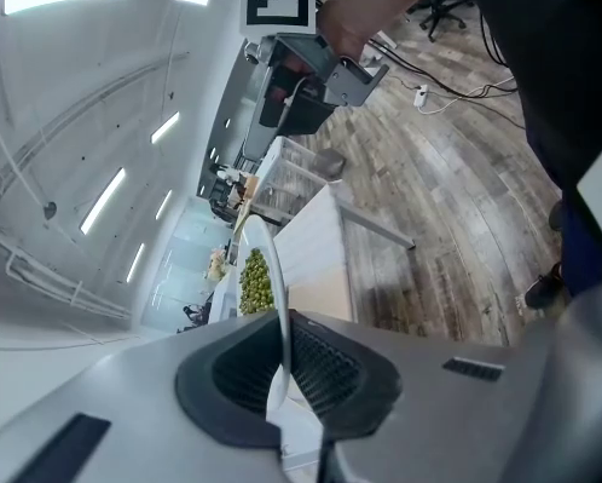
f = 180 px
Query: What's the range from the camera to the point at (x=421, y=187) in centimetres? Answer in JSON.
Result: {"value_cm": 111.8}
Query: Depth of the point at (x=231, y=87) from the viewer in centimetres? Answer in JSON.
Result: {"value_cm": 336.2}
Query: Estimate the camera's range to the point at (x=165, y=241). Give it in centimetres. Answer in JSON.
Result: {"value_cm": 454.8}
